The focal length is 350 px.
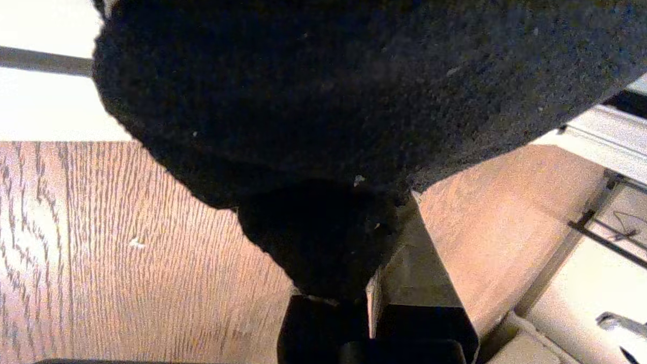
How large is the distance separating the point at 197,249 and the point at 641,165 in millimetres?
520

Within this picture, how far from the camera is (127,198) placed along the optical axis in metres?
0.242

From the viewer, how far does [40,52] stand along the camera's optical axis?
124mm

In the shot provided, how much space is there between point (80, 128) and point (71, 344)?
213 millimetres

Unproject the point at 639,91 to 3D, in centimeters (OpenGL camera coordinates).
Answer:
(38.3, 11.0, -41.7)

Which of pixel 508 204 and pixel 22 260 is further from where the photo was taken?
pixel 508 204

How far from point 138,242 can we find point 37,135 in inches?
5.68

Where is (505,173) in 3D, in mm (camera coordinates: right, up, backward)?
(411, 20, -779)

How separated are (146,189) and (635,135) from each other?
517mm

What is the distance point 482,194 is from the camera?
2.427 feet

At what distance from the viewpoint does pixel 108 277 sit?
0.854ft

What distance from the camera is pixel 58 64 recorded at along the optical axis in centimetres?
12.9

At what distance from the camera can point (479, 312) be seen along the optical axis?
139.6cm

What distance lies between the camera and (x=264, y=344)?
1.480 feet

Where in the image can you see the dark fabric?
(360,89)

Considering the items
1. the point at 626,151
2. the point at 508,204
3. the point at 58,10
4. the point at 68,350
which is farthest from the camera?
the point at 508,204

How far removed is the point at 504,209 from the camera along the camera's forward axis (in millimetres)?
922

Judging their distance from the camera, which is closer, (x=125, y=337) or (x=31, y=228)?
(x=31, y=228)
